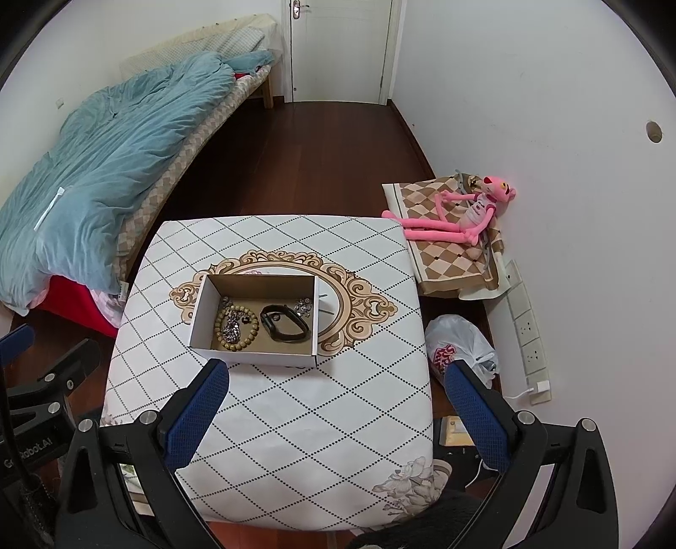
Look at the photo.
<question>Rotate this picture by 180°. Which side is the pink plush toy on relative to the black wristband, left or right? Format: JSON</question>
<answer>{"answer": "left"}</answer>
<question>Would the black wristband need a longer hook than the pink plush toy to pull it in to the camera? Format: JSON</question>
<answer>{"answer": "no"}</answer>
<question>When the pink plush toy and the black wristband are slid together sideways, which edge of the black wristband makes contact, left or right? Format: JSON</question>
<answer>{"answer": "right"}</answer>
